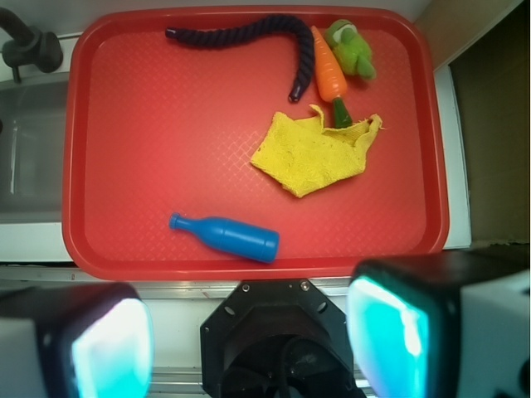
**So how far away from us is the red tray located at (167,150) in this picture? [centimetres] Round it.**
29 cm

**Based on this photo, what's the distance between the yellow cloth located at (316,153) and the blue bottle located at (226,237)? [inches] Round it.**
5 in

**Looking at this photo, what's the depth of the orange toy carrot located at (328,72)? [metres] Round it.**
0.28 m

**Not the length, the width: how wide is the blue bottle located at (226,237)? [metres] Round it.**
0.03 m

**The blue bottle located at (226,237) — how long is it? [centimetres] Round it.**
11 cm

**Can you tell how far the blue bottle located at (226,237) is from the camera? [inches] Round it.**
10 in

